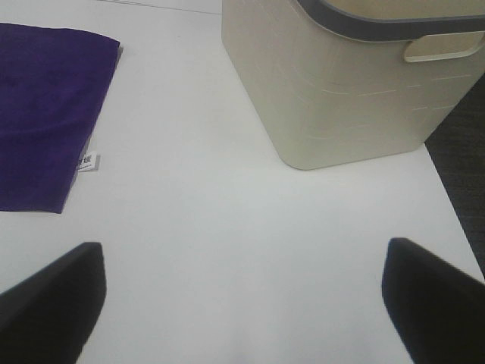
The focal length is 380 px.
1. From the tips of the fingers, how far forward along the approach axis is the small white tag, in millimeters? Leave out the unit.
306
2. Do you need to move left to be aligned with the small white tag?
Yes
